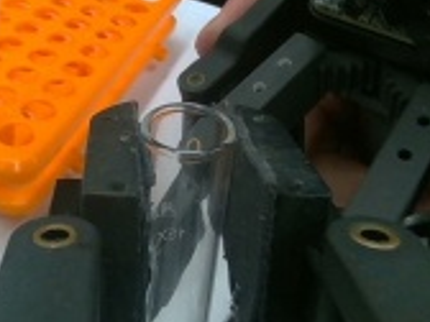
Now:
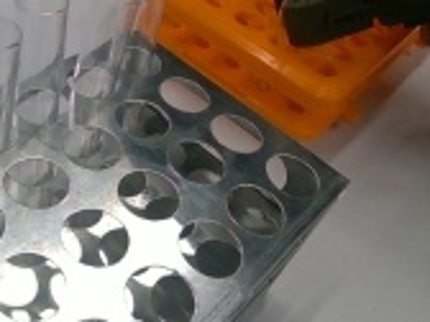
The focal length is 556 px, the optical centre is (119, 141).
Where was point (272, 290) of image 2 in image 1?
out of view
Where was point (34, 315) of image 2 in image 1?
out of view
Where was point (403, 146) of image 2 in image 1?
hidden
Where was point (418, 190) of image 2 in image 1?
hidden
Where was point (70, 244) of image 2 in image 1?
out of view
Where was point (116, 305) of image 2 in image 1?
out of view
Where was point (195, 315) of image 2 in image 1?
out of view
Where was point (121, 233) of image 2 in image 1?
out of view
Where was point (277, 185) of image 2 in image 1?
out of view
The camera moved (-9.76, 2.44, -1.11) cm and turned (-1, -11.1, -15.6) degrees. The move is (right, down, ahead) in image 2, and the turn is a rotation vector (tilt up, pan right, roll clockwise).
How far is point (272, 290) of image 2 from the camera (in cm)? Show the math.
In image 1: out of view, so can't triangulate
Depth ≈ 23.8 cm
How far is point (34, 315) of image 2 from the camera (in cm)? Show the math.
In image 1: out of view, so can't triangulate
Depth ≈ 13.0 cm
